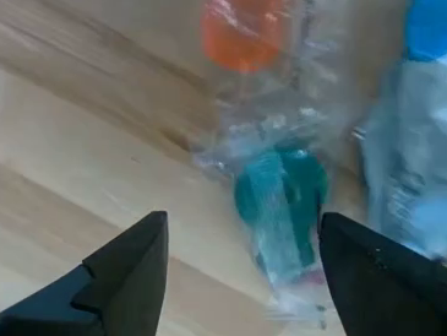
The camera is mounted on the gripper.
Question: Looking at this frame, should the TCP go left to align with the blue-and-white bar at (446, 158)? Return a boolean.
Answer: false

